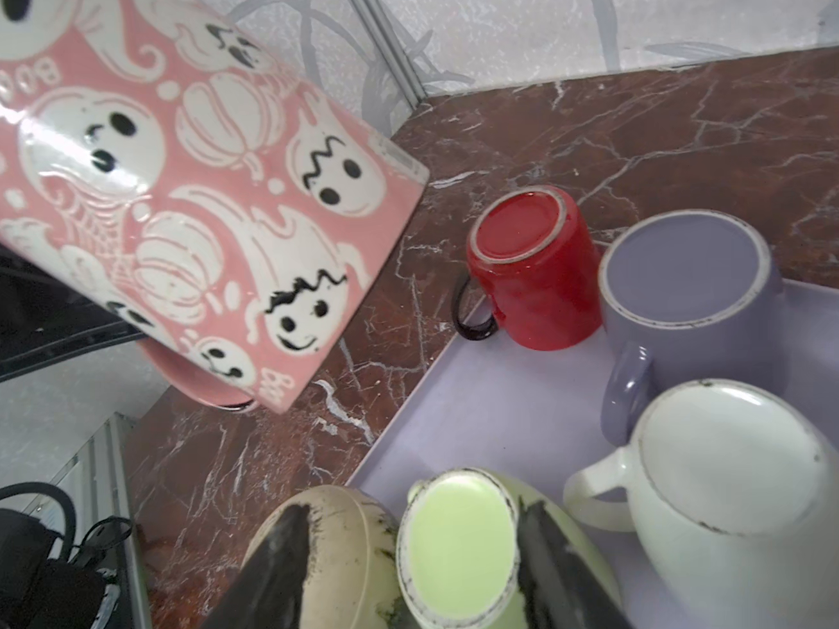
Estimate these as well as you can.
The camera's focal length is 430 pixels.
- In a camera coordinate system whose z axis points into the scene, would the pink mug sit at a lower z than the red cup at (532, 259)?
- yes
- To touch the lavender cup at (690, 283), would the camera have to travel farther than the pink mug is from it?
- yes
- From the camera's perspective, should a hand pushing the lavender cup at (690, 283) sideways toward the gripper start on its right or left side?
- right
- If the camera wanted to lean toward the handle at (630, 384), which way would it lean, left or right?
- right
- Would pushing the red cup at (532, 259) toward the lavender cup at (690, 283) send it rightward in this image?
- yes
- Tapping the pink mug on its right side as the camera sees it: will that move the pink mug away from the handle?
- yes
